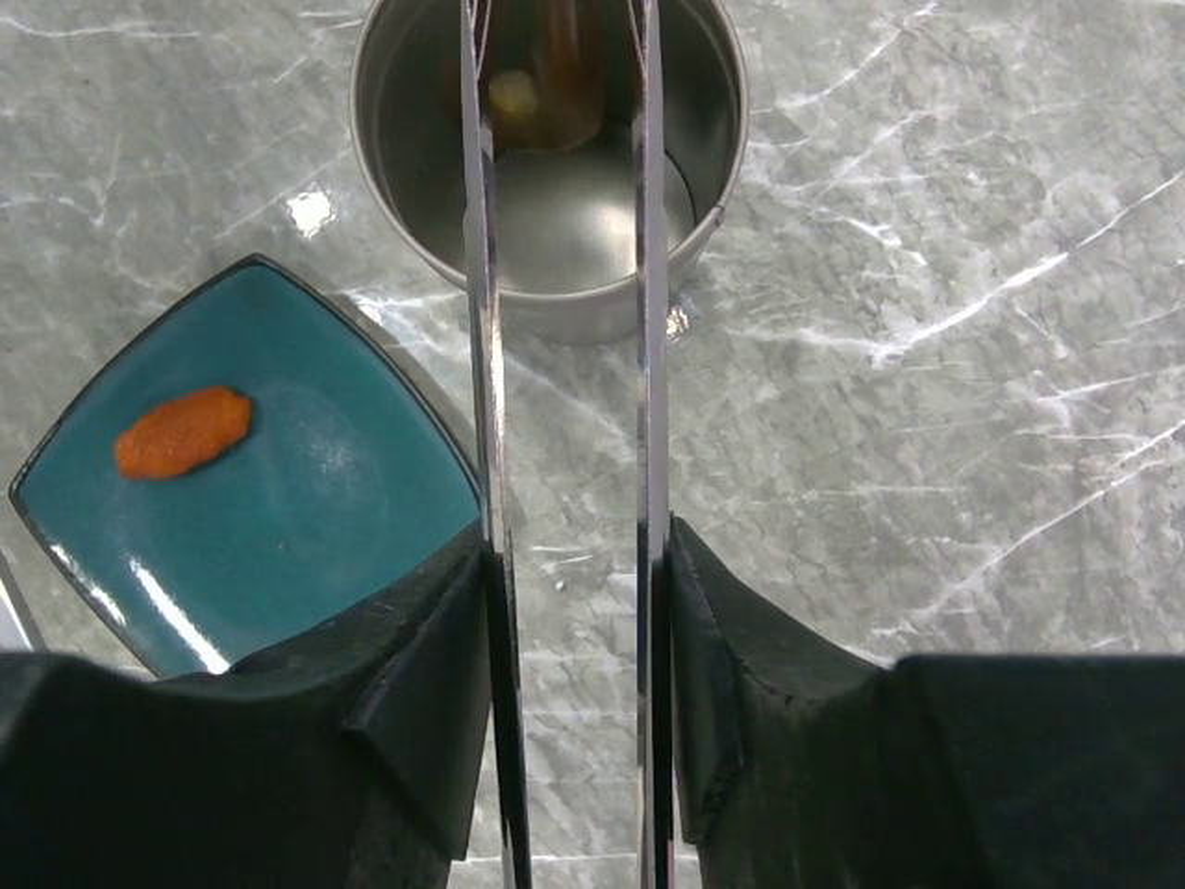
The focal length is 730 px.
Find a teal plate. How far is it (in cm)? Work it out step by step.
Position in the image: (215, 563)
Edges: (87, 600), (389, 361)
Size in the image = √((389 - 87)² + (600 - 361)²) = 385 px
Real size ≈ 18.8 cm
Depth = focal length × real size / size in the image = 730 × 18.8 / 385 = 35.6 cm
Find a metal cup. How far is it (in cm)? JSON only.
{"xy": [565, 202], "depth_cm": 32.5}
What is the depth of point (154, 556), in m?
0.347
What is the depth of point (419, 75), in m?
0.222
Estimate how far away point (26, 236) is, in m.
0.355
